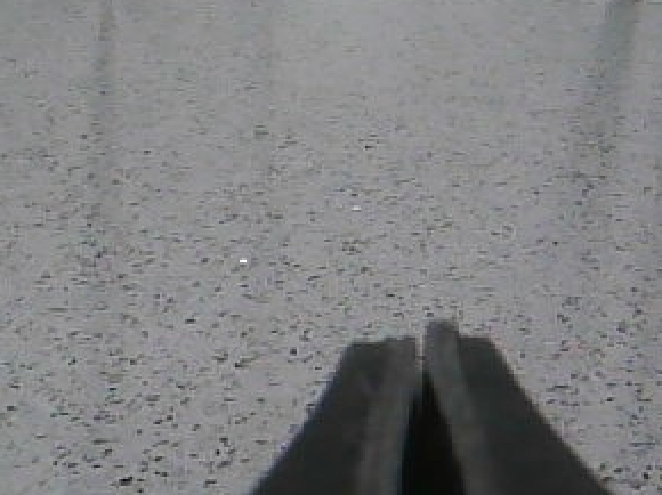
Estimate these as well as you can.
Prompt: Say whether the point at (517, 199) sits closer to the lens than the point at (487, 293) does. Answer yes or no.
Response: No.

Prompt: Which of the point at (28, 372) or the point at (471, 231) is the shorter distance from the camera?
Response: The point at (28, 372).

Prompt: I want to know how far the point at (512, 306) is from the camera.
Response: 30.6 cm.

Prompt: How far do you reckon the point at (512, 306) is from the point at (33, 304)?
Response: 13.0 cm.

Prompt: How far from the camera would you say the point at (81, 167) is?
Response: 39.8 cm.

